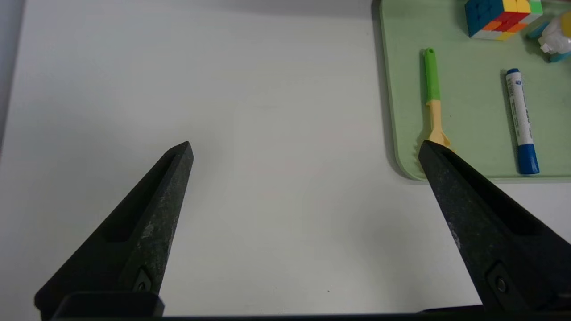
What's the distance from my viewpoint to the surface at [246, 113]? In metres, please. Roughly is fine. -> 0.34
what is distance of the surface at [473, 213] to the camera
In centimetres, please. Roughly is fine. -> 9
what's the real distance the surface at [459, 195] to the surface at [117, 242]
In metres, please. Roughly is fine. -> 0.10
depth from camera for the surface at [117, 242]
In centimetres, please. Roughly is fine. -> 7
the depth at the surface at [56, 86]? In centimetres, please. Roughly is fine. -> 32
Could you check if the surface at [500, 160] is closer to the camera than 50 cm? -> Yes.
